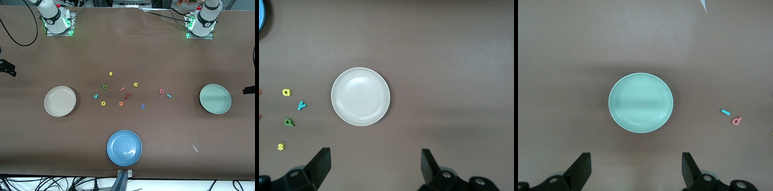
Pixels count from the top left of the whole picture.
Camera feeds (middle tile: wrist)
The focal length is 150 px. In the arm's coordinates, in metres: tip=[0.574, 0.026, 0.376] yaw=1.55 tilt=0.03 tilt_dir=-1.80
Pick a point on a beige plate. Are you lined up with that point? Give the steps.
Beige plate: pixel (360, 96)
Spot straight below the gripper: (386, 102)
Offset right in the image ≈ -0.088 m
Offset up in the image ≈ 0.018 m
Image right, in the arm's axes = (cos(yaw), sin(yaw)) = (cos(1.55), sin(1.55)) = (0.021, 1.000)
Image up, in the arm's axes = (-sin(yaw), cos(yaw)) = (-1.000, 0.021)
Move = offset right × image right + offset up × image up = -0.088 × (0.021, 1.000) + 0.018 × (-1.000, 0.021) = (-0.020, -0.088) m
New position = tip + move = (0.574, 0.026) + (-0.020, -0.088) = (0.554, -0.062) m
Length of the move = √((-0.020)² + (-0.088)²) = 0.090 m
Lined up (within 0.02 m)? 0.090 ≥ 0.02, so no
